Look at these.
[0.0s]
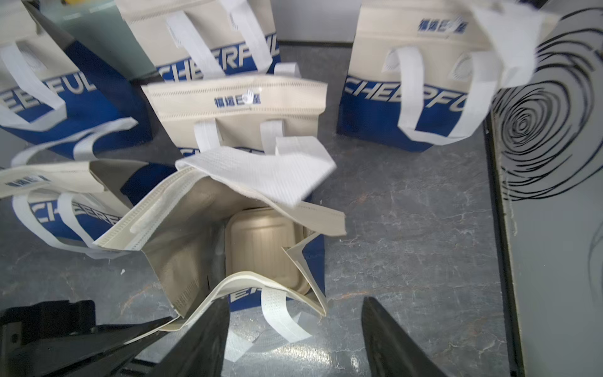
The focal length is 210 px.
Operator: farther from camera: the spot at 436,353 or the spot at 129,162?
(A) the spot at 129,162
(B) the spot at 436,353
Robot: B
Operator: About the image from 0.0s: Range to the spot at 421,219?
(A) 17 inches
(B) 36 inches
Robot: A
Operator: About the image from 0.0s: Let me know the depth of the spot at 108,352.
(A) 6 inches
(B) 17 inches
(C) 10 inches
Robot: A
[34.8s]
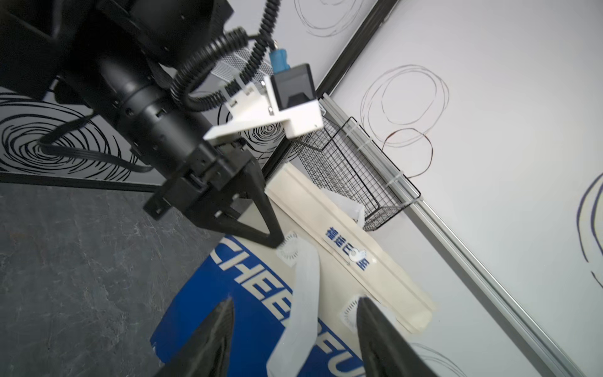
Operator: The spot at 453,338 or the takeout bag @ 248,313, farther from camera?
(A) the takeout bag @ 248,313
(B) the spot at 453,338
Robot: B
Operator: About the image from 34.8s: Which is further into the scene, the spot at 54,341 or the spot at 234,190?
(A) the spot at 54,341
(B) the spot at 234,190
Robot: A
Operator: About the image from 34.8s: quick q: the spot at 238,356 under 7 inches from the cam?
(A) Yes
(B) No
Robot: B
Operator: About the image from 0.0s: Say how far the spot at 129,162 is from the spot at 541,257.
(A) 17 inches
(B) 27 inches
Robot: B
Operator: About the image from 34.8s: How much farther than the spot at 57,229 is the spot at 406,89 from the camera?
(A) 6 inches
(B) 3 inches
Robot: A
